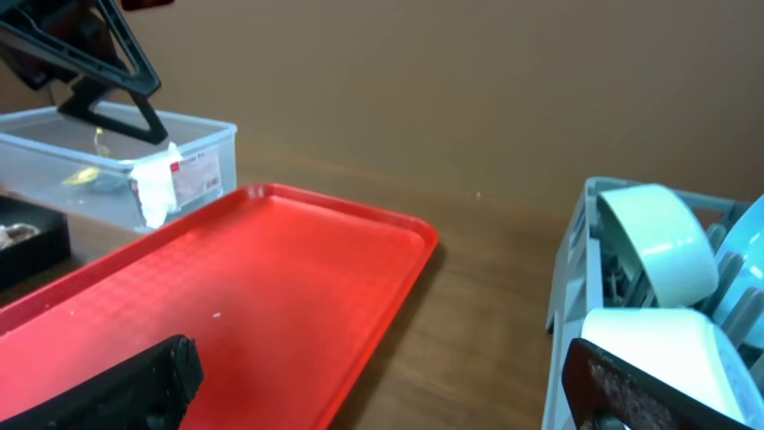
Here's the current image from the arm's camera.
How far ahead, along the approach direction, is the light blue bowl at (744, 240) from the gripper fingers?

9.2 inches

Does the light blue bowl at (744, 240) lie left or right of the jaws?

Right

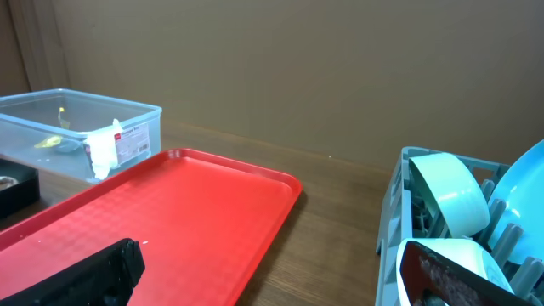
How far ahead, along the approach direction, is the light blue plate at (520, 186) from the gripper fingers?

9.4 inches

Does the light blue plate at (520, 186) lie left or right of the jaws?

Right

